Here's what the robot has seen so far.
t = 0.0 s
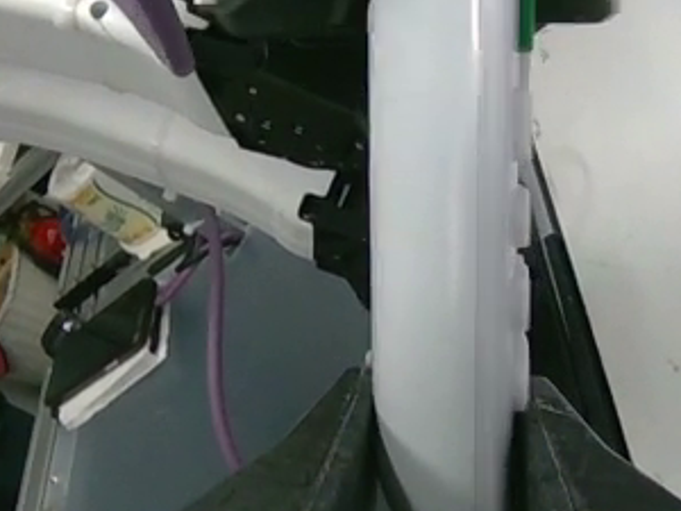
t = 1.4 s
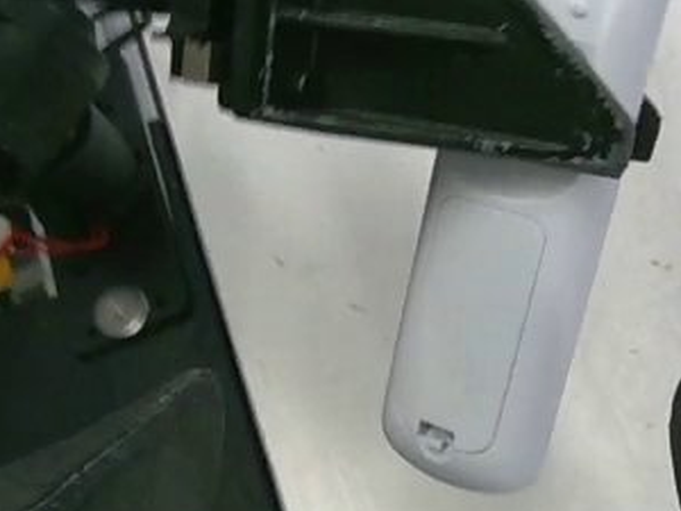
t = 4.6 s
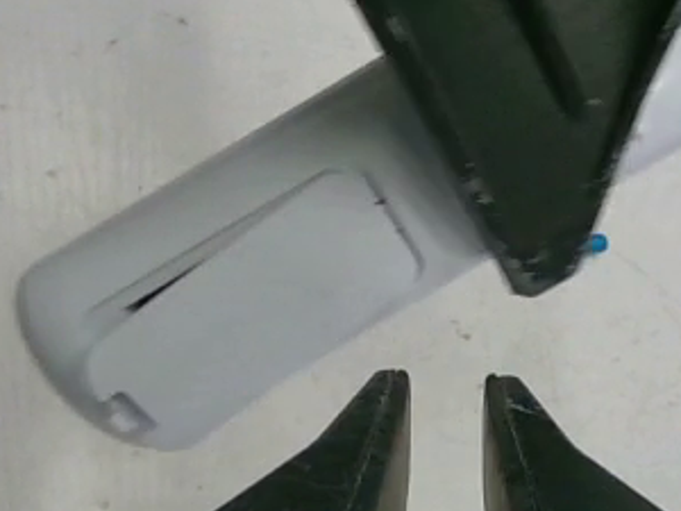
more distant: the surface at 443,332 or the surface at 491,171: the surface at 443,332
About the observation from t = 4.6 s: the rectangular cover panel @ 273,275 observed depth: 16.3 cm
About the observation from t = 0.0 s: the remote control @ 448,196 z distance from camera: 10.8 cm
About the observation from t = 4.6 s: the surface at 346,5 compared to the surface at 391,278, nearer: the surface at 391,278
